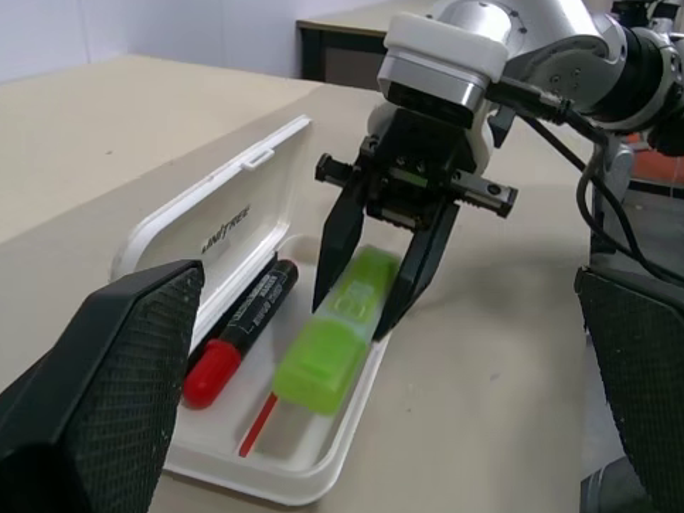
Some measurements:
What's the depth of pixel (196, 500) in this frame?
=> 0.214 metres.
Tell me how far into the scene pixel (173, 295) sits, measured from the camera.
=> 0.090 metres.
Does the gap between the lens and pixel (162, 325) exceed 0.045 metres? (yes/no)
=> Yes.
distance camera pixel (466, 148)
=> 0.260 metres.
Pixel (146, 502) or pixel (351, 303), farther from camera?
=> Pixel (351, 303).
Give me the range from the camera to pixel (383, 200).
=> 0.280 metres.
